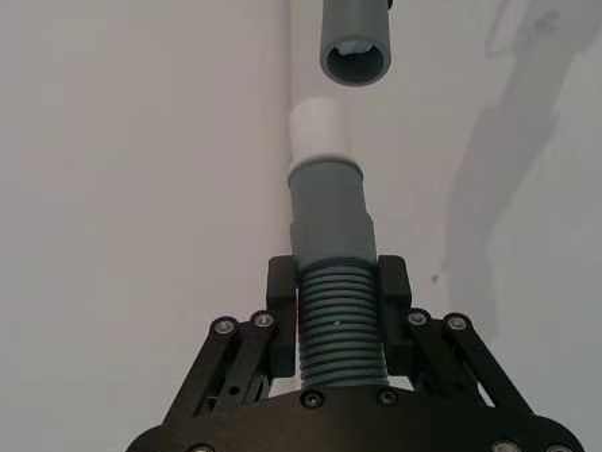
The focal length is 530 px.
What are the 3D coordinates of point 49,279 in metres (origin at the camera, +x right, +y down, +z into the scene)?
(-0.175, 0.038, 0.375)

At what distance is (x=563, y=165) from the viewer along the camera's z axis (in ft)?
1.020

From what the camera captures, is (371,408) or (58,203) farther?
(58,203)

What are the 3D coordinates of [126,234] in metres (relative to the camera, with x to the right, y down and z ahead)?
(-0.122, 0.006, 0.377)

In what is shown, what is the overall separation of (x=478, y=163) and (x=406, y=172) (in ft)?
0.180

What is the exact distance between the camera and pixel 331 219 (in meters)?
0.167

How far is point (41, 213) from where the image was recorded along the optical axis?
0.384 meters

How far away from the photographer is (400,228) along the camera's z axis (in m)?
0.383

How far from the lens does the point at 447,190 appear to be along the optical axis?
369 mm

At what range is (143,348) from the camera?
1.184 ft

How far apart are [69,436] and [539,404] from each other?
0.291 m

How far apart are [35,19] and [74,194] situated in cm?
14.6

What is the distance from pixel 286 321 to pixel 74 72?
33.3 centimetres

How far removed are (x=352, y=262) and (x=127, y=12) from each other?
33.5 centimetres

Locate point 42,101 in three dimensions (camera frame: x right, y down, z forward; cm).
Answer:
(-19.2, -9.3, 39.9)

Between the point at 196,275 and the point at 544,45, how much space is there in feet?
0.938

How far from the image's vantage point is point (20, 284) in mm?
377

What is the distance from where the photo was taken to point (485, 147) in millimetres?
359

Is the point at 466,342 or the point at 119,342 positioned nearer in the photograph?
the point at 466,342

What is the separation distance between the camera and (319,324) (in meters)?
0.151
